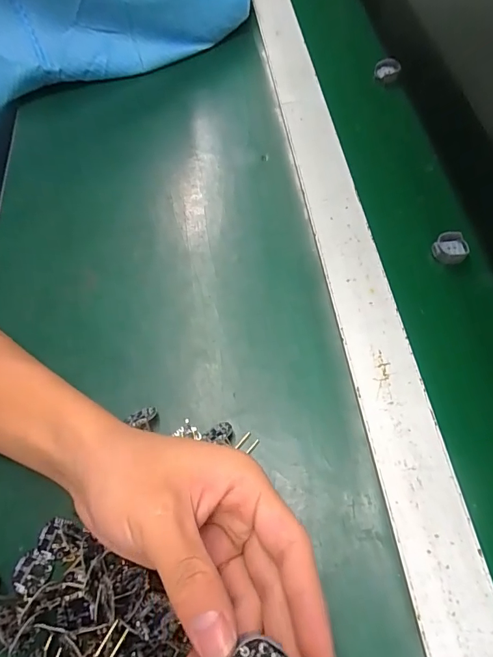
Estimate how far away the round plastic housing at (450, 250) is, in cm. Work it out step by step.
Opposite edges: (431, 247), (469, 247)
Actual span ≈ 3.3 cm
Apparent span = 469 - 431 = 38 px
Focal length ≈ 430 px
Depth = focal length × actual span / apparent span = 430 × 3.3 / 38 = 37.3 cm
